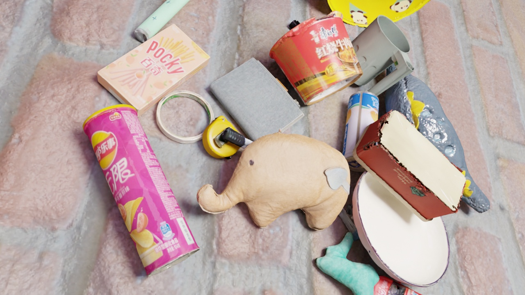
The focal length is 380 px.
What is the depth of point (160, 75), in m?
0.571
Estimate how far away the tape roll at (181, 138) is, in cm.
57.3
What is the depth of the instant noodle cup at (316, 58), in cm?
63.5
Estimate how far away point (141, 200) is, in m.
0.444
